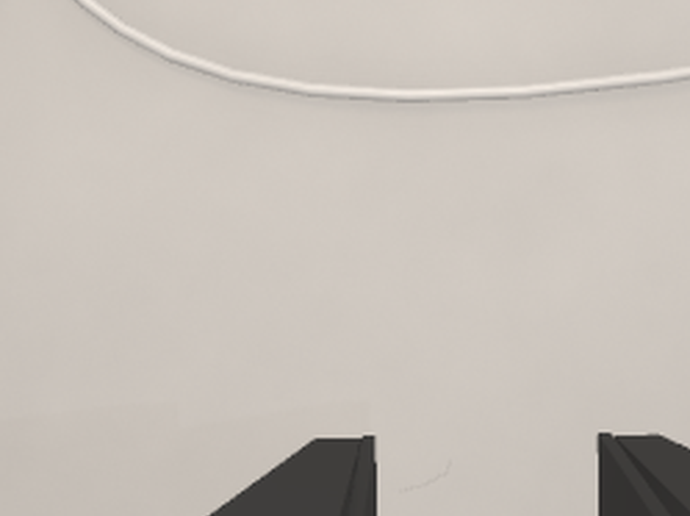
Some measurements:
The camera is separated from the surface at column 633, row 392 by 21.0 cm.
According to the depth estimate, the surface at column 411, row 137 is 20.6 cm from the camera.
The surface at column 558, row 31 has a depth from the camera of 20.1 cm.
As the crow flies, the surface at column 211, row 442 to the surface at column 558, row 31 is 12.7 cm.
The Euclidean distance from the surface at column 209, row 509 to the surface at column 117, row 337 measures 4.6 cm.
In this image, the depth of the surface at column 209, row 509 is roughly 22.1 cm.
